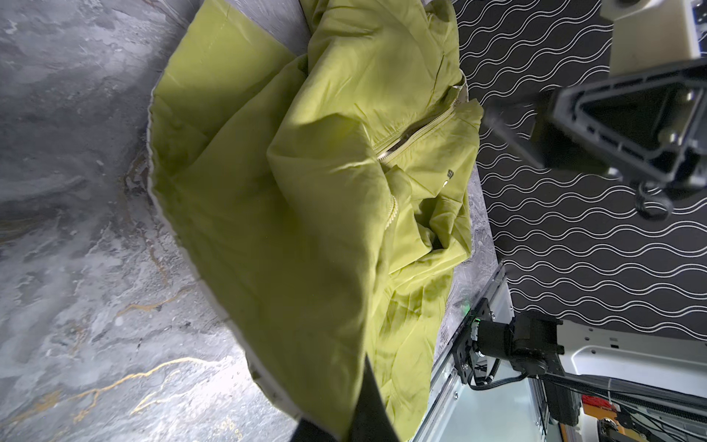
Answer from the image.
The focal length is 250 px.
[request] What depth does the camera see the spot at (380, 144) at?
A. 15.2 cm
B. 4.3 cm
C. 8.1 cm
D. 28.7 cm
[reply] D.
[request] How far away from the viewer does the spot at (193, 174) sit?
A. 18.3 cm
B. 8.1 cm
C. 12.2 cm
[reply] A.
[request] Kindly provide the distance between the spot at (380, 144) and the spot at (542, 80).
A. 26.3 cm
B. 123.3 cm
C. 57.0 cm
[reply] C.
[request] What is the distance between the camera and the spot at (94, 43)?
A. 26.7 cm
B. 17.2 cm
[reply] B.
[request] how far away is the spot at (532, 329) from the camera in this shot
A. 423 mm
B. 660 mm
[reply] A.
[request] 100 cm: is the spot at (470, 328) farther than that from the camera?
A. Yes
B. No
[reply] B.
